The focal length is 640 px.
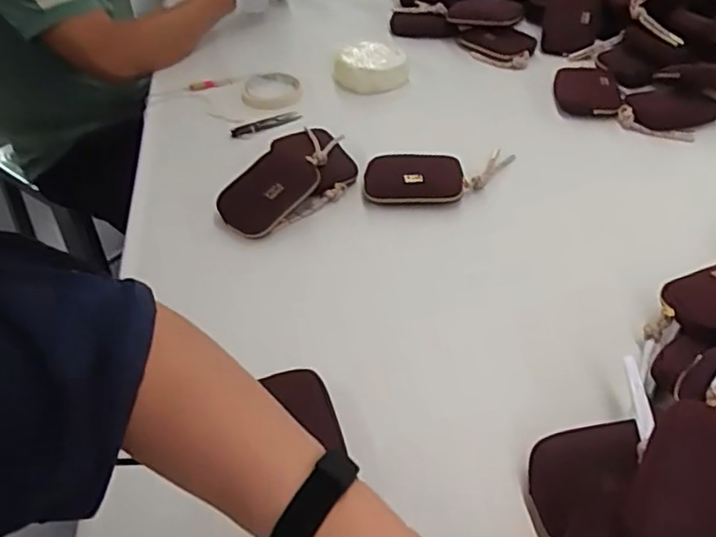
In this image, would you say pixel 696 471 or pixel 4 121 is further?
pixel 4 121

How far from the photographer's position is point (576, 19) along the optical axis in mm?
1035

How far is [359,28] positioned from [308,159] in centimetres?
52.0

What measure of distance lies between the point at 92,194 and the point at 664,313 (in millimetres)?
1046

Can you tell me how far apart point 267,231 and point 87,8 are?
1.761 feet

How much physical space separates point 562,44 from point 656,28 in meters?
0.139

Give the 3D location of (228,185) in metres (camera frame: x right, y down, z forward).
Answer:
(-0.152, -0.097, 0.748)

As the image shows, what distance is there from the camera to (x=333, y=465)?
13.85 inches

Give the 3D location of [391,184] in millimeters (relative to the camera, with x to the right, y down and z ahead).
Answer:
(40, -100, 760)

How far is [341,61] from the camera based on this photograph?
96.1 cm

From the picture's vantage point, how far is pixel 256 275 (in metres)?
0.722

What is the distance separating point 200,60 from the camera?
103.7 cm

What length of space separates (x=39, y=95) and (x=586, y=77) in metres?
0.898

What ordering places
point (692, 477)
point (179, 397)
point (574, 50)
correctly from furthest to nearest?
1. point (574, 50)
2. point (692, 477)
3. point (179, 397)

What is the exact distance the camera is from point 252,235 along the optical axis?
727mm

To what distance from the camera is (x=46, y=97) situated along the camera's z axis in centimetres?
110.2

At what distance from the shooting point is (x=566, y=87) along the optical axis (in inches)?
36.71

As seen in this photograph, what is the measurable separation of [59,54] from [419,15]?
1.941 ft

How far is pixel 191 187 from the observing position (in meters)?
0.766

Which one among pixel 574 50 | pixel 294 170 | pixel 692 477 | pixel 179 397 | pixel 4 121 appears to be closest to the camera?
pixel 179 397

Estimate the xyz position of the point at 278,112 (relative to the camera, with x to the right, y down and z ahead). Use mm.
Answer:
(-114, -226, 922)

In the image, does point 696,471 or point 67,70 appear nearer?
point 696,471

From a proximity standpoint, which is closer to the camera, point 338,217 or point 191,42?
point 338,217
